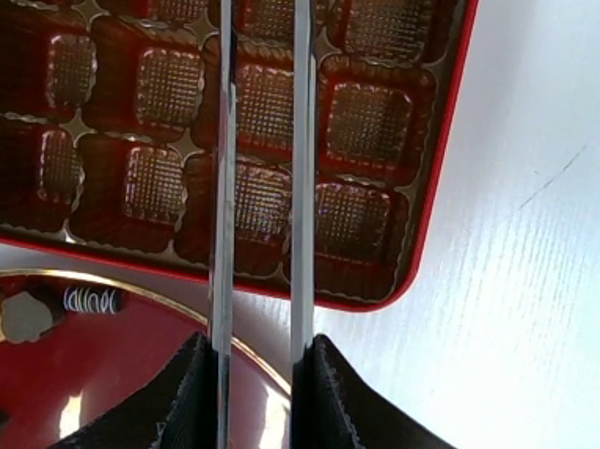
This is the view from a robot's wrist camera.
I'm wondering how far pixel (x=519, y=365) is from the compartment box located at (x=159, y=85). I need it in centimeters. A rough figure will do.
20 centimeters.

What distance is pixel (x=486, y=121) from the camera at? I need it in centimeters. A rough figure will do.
26 centimeters.

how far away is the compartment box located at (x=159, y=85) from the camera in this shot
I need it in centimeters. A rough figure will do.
27 centimeters.

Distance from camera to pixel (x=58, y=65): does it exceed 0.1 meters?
Yes.

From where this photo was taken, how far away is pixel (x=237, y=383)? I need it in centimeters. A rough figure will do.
29 centimeters.

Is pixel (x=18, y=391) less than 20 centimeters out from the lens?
No.

